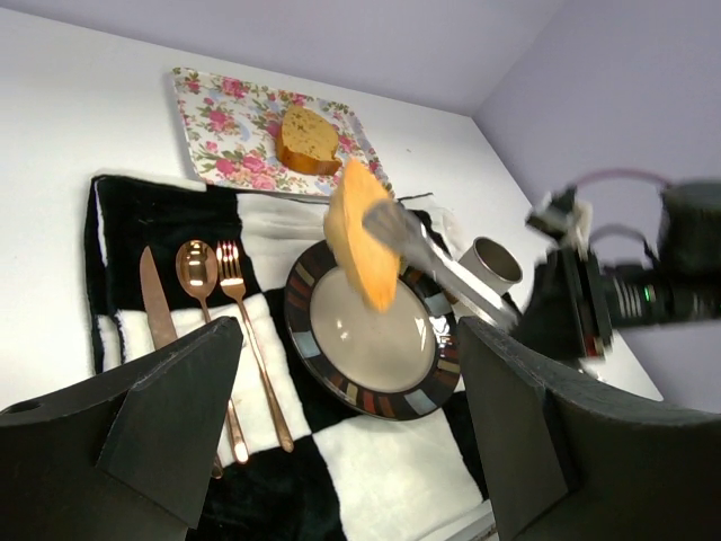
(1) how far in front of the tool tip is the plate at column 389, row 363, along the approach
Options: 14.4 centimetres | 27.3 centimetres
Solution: 14.4 centimetres
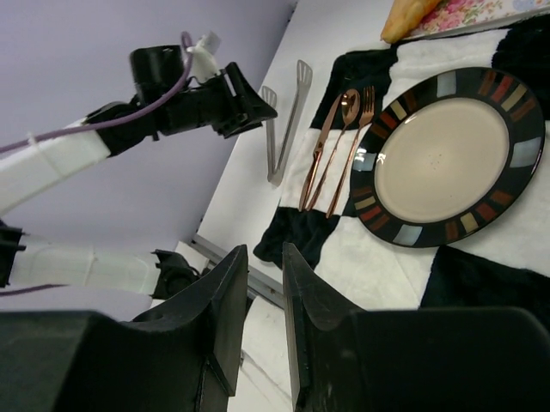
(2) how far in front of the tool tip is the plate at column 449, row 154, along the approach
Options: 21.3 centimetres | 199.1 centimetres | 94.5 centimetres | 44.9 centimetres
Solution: 21.3 centimetres
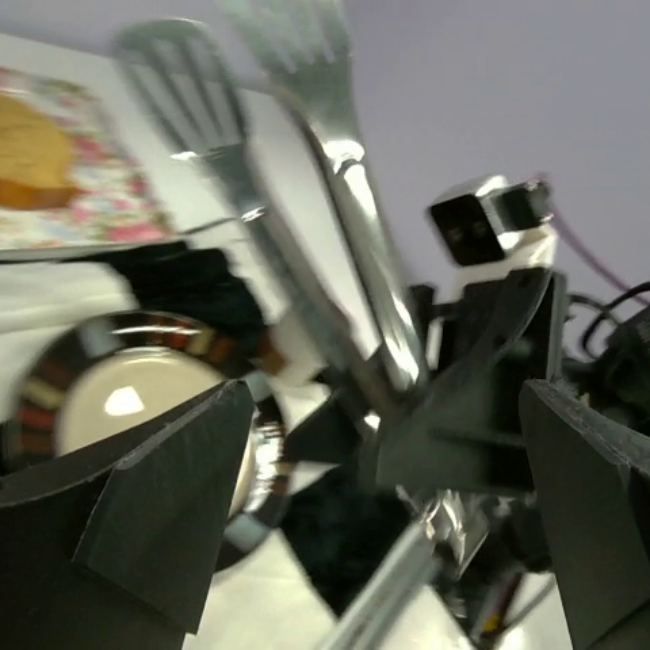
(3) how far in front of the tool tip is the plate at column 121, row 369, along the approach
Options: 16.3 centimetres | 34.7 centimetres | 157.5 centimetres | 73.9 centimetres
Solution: 16.3 centimetres
